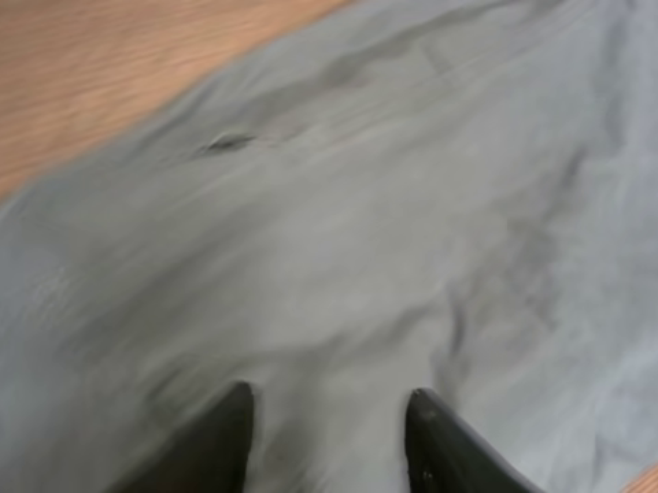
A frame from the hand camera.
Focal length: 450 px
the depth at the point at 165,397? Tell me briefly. Roughly 19.8 cm.
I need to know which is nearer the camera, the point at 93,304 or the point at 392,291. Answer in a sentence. The point at 93,304 is in front.
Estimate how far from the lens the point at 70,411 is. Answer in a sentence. The point at 70,411 sits about 18.9 cm away.
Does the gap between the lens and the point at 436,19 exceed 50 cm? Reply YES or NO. NO.
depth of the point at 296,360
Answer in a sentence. It's 21.3 cm away.
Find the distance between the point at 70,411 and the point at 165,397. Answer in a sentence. That's roughly 3.8 cm.
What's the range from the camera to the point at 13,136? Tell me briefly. Roughly 20.4 cm.
